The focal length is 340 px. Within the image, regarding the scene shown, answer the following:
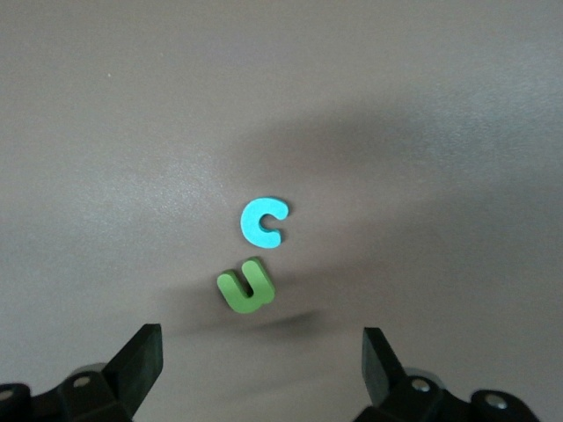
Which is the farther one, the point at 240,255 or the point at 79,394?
the point at 240,255

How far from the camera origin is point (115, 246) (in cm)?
17.8

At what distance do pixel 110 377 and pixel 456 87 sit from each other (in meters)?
0.192

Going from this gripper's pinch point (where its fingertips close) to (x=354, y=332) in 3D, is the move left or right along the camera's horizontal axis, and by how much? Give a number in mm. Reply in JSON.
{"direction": "right", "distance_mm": 48}

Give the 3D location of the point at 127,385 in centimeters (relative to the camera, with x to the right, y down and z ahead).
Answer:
(-5.5, 6.0, 11.8)

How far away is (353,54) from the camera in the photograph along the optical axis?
6.50 inches

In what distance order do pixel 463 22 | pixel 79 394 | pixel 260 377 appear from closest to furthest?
1. pixel 79 394
2. pixel 463 22
3. pixel 260 377

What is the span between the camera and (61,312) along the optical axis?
0.183 m

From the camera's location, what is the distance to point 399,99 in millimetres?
167

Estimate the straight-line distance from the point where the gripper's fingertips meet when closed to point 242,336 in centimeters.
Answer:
2.2

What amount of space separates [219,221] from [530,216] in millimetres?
159

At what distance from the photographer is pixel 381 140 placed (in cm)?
16.9

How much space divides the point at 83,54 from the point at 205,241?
4.36 inches

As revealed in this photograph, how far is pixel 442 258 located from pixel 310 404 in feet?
0.350

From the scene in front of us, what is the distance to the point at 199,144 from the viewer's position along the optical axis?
171 millimetres

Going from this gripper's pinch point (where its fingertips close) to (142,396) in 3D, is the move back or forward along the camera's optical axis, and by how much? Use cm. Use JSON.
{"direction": "back", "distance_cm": 3.3}

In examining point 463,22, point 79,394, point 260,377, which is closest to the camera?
point 79,394

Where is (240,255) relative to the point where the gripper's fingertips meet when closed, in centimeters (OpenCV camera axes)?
(-1.2, -4.1, 1.3)

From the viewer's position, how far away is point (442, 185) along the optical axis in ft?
0.562

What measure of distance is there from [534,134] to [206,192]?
167 mm

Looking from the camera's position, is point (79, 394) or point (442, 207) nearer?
point (79, 394)

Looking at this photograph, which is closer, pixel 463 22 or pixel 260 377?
pixel 463 22

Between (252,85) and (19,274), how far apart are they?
0.159 m

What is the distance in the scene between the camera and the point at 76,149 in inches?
6.80

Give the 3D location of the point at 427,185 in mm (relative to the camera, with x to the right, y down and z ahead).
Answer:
(73, -15, 172)

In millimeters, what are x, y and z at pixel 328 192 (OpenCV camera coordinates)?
(22, -11, 173)

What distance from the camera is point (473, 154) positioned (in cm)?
16.9
